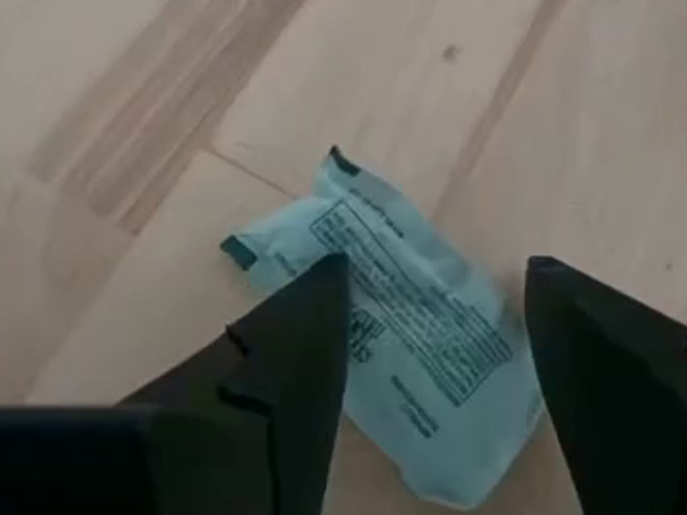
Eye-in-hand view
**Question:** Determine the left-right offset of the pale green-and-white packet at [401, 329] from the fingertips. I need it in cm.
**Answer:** 0.6 centimeters left

